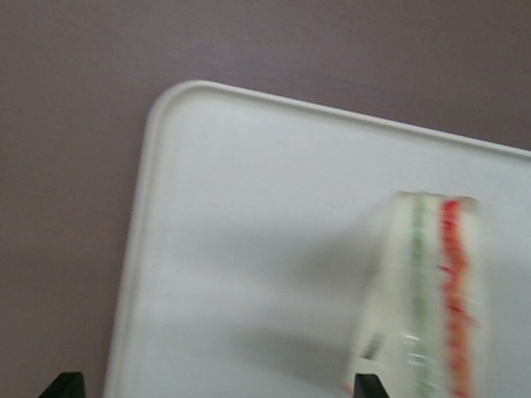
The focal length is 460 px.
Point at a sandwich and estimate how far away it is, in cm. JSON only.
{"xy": [430, 311], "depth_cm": 30.3}
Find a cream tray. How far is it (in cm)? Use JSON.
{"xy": [232, 241], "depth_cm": 31.1}
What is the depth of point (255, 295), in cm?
31.6
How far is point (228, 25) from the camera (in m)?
0.287
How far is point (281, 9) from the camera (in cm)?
28.2
